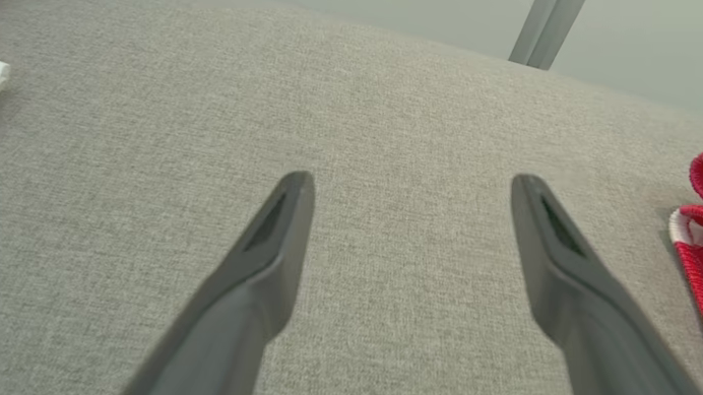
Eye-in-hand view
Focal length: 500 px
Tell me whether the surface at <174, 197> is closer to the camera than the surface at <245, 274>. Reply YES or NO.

NO

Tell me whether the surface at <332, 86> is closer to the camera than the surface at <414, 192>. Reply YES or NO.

NO

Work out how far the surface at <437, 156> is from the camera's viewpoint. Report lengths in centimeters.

Around 27.6 centimetres.

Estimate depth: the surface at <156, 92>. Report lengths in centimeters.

26.7 centimetres, roughly.

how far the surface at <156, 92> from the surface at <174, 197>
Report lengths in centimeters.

Roughly 7.8 centimetres.

